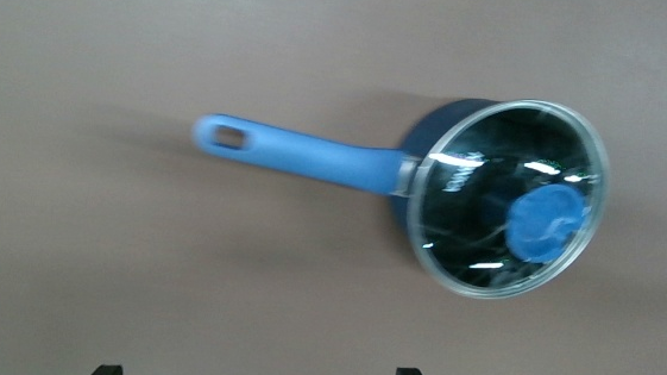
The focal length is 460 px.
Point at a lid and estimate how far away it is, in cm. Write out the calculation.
Location: (509, 189)
Endpoints: (432, 273), (584, 121)
Size in the image = √((584 - 432)² + (273 - 121)²) = 215 px
Real size ≈ 17.2 cm
Depth = focal length · real size / size in the image = 460 · 17.2 / 215 = 36.8 cm
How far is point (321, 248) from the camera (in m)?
0.465
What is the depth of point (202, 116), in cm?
41.3
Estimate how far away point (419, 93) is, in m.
0.430
